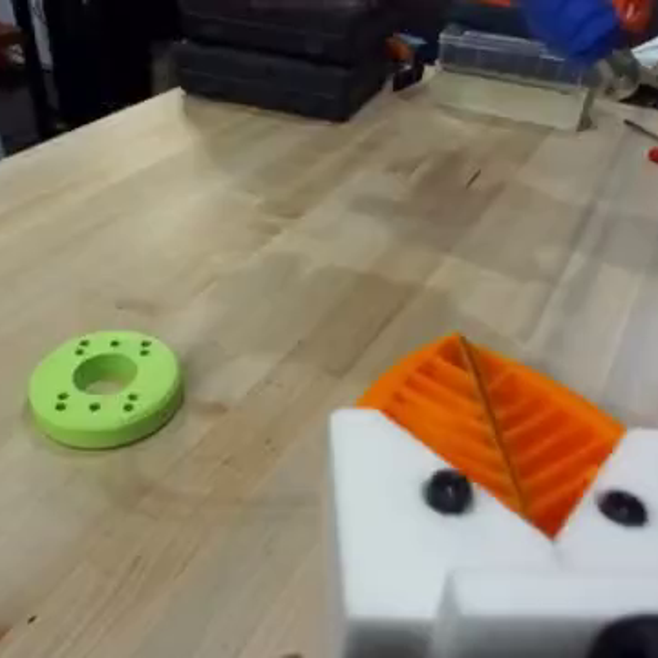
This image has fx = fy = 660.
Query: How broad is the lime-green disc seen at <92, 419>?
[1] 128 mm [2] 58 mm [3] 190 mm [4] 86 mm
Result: 4
